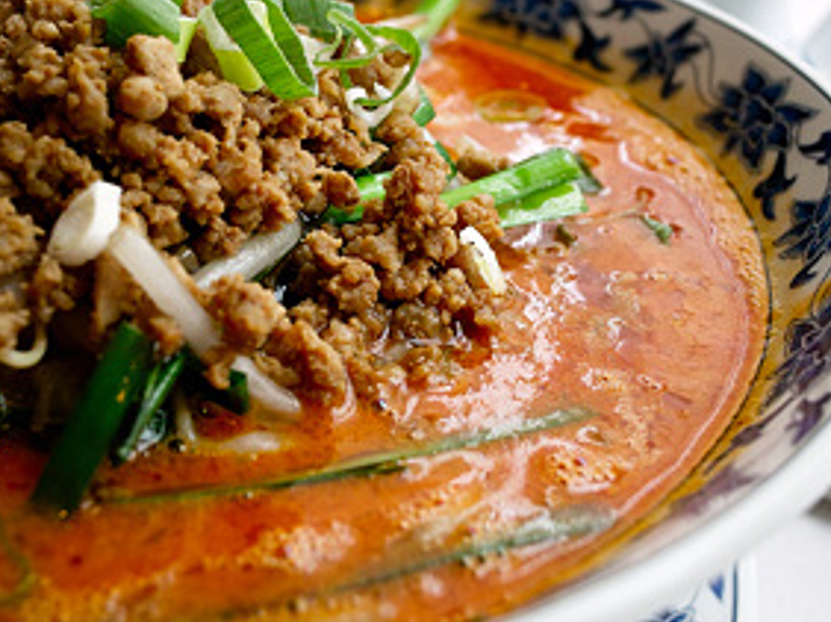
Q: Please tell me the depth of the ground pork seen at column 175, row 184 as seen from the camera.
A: 28.9 centimeters or so.
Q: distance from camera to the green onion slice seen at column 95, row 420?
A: About 27.3 centimeters.
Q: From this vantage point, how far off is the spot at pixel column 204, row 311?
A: Depth: 28.6 centimeters.
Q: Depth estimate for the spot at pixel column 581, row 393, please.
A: The camera is 29.8 centimeters from the spot at pixel column 581, row 393.
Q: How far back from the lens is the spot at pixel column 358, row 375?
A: 29.7 centimeters, roughly.
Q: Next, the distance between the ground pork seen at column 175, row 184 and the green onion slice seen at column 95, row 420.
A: Around 4.2 centimeters.
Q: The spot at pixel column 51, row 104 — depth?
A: 28.9 centimeters from the camera.
